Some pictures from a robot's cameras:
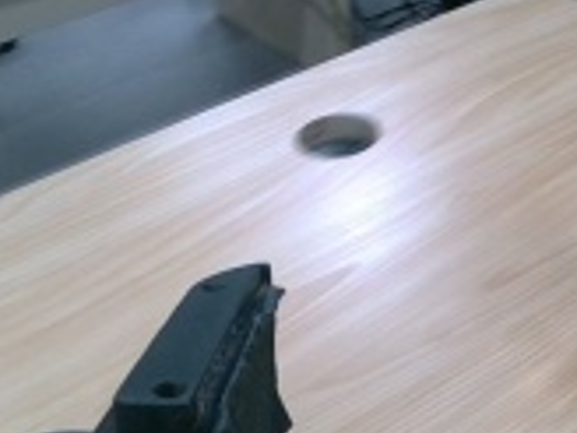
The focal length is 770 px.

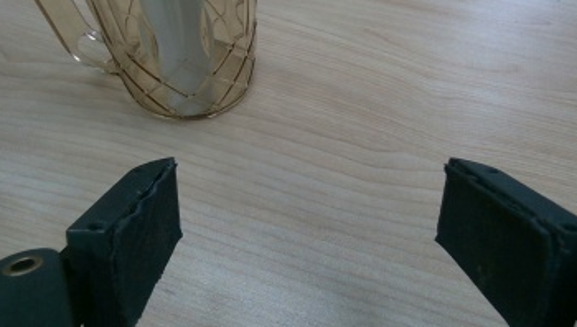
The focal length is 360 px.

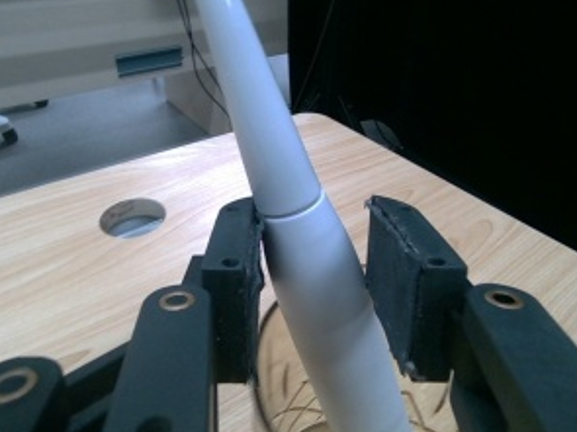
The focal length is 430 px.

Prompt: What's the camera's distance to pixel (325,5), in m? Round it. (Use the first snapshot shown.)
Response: About 1.7 m.

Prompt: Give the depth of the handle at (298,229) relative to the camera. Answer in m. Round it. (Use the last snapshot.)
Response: That's 0.1 m.

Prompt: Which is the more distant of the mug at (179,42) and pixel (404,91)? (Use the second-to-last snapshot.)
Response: It would be pixel (404,91).

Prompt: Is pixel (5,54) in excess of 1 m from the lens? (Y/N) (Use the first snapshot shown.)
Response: Y

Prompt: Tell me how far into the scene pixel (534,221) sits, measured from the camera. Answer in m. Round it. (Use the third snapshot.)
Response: 1.1 m or so.

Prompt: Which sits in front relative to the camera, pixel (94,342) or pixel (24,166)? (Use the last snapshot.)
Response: Pixel (94,342) is in front.

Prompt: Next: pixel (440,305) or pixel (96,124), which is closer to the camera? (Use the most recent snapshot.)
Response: Looks like pixel (440,305).

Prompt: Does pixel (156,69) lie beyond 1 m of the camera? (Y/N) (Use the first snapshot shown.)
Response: Y

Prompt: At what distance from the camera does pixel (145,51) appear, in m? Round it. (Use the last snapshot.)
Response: I'd say 1.3 m.

